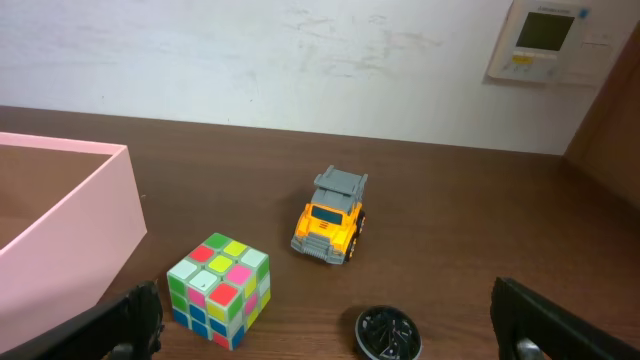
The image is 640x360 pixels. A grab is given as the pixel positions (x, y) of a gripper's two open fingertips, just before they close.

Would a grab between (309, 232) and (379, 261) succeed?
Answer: No

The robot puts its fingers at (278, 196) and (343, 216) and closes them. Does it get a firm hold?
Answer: No

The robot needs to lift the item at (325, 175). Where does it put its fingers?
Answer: [[299, 205], [367, 226]]

